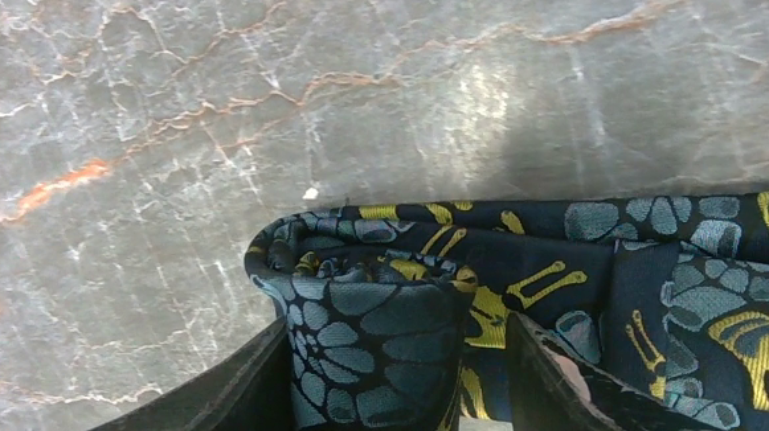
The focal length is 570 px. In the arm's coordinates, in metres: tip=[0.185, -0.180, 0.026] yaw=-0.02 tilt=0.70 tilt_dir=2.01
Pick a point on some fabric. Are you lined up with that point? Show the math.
Fabric: at (761, 303)
Where the gripper would land if lowered straight down: (402, 329)
Gap right in the picture ≈ 0.081 m
Gap up in the picture ≈ 0.016 m
Picture right, in the arm's axes = (cos(yaw), sin(yaw)) = (cos(-0.02), sin(-0.02)) = (1.000, -0.020)
Picture up, in the arm's axes = (-sin(yaw), cos(yaw)) = (0.020, 1.000)
Move = gap right * picture right + gap up * picture up = 0.081 * (1.000, -0.020) + 0.016 * (0.020, 1.000) = (0.081, 0.014) m
Target = tip + move = (0.185, -0.180) + (0.081, 0.014) = (0.266, -0.166) m
Length of the move = sqrt(0.081^2 + 0.014^2) = 0.082 m
Lined up (within 0.02 m)? 0.082 >= 0.02, so no
